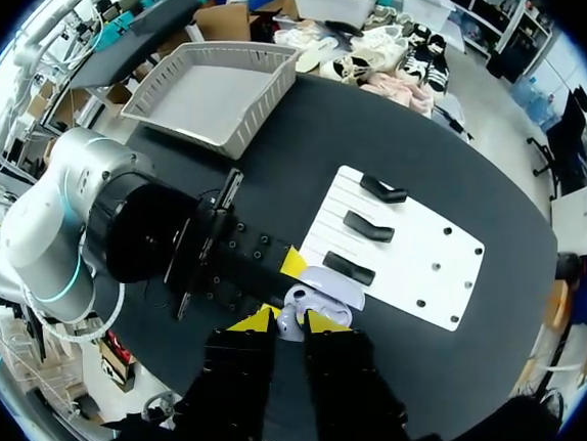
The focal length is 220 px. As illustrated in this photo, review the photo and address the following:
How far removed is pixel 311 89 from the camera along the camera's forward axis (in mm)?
369

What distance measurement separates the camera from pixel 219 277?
0.496ft

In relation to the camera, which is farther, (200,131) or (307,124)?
(200,131)

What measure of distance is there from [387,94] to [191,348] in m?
0.798

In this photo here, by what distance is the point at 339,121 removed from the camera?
1.141 feet

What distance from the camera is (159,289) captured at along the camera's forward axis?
1.052ft

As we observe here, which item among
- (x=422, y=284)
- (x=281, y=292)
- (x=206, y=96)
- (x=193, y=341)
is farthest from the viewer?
(x=206, y=96)

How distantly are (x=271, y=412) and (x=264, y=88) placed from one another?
0.529m

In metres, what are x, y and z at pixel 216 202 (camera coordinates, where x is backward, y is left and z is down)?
(-0.157, 0.059, -0.014)

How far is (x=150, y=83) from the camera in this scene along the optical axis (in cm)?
35.7

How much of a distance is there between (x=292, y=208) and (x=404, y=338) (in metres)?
0.270

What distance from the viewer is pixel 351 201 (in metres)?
0.308

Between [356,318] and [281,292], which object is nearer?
[281,292]

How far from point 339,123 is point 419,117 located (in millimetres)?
171

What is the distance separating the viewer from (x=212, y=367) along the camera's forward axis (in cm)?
6.6

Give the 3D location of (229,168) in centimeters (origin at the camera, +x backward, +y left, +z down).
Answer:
(-35.0, 10.8, -9.0)

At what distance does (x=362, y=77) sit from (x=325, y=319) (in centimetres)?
79.0

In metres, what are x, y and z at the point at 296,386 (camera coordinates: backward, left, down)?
(-0.268, -0.005, 0.261)

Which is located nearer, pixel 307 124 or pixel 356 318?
pixel 356 318

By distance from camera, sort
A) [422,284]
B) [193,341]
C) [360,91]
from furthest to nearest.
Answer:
[360,91] > [193,341] > [422,284]

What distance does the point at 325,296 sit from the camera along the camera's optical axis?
138 mm

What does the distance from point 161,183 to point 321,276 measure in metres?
0.117

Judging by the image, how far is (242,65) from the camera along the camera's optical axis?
0.394m
